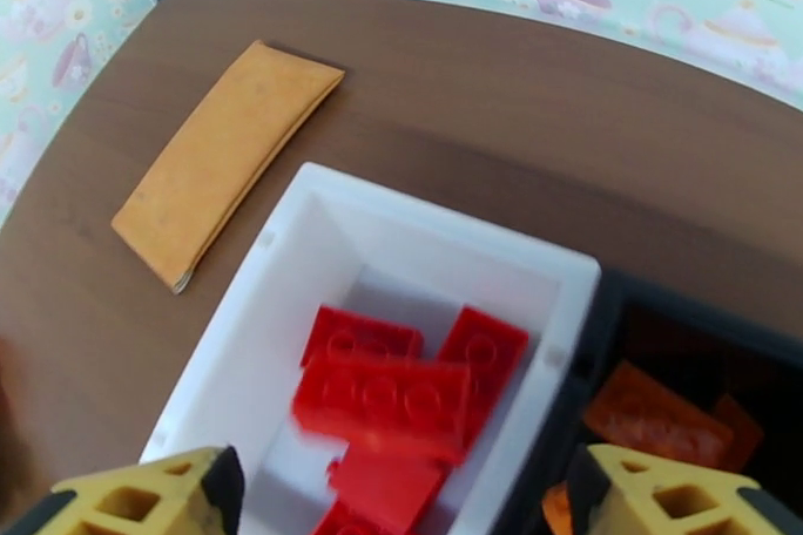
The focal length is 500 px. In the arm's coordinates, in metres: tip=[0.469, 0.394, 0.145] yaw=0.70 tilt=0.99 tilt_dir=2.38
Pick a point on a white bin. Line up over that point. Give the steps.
White bin: at (344, 242)
Going straight down, the gripper lands at: (468, 478)
Error right in the picture ≈ -0.049 m
Error up in the picture ≈ 0.102 m
Picture right, in the arm's axes = (cos(yaw), sin(yaw)) = (cos(0.70), sin(0.70)) = (0.765, 0.644)
Picture up, in the arm's axes = (-sin(yaw), cos(yaw)) = (-0.644, 0.765)
Move = error right · picture right + error up · picture up = -0.049 · (0.765, 0.644) + 0.102 · (-0.644, 0.765) = (-0.103, 0.046) m
New position = tip + move = (0.469, 0.394) + (-0.103, 0.046) = (0.366, 0.440) m
Distance to move = √((-0.103)² + 0.046²) = 0.113 m
Lined up before the move (within 0.02 m)? 0.113 ≥ 0.02, so no
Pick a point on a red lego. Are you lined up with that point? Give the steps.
Red lego: at (341, 331)
Going straight down, the gripper lands at: (468, 478)
Error right in the picture ≈ -0.052 m
Error up in the picture ≈ 0.065 m
Picture right, in the arm's axes = (cos(yaw), sin(yaw)) = (cos(0.70), sin(0.70)) = (0.765, 0.644)
Picture up, in the arm's axes = (-sin(yaw), cos(yaw)) = (-0.644, 0.765)
Move = error right · picture right + error up · picture up = -0.052 · (0.765, 0.644) + 0.065 · (-0.644, 0.765) = (-0.082, 0.016) m
New position = tip + move = (0.469, 0.394) + (-0.082, 0.016) = (0.387, 0.410) m
Distance to move = √((-0.082)² + 0.016²) = 0.084 m
Lined up (within 0.02 m)? 0.084 ≥ 0.02, so no
